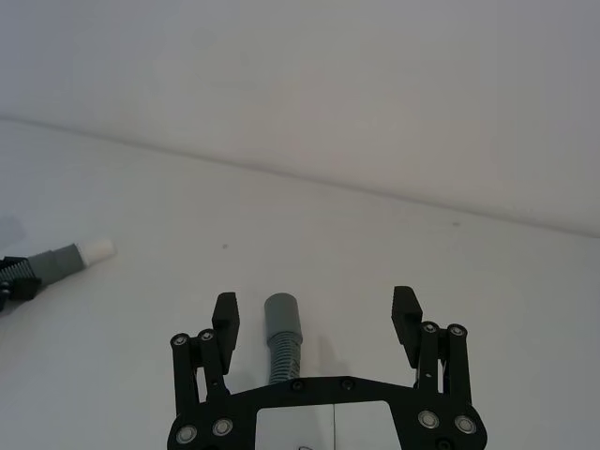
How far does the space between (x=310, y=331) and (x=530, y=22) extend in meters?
0.338

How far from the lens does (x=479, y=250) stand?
0.390 m

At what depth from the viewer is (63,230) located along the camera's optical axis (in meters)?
0.390

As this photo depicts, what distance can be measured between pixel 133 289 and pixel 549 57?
0.447 metres

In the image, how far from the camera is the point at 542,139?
40.0cm

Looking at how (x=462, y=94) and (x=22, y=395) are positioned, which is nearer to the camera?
(x=22, y=395)

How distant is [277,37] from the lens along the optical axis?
1.310 feet

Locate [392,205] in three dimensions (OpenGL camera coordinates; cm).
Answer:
(11.0, 2.3, -43.0)

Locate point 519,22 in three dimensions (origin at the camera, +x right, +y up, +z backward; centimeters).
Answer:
(20.1, 18.3, -33.1)

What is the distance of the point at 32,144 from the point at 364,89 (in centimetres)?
44.3

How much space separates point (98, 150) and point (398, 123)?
1.272 ft

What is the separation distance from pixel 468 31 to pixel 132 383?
0.425 m

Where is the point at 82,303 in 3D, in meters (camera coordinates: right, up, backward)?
(-0.195, -0.071, -0.333)

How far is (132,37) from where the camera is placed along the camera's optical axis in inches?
17.40

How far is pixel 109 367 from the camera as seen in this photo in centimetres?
29.4

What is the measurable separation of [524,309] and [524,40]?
0.821ft

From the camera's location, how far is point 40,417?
0.265 metres

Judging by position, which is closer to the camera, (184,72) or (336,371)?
(336,371)

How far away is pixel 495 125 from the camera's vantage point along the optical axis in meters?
0.403

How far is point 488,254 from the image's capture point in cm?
38.8

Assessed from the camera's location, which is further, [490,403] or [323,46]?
[323,46]
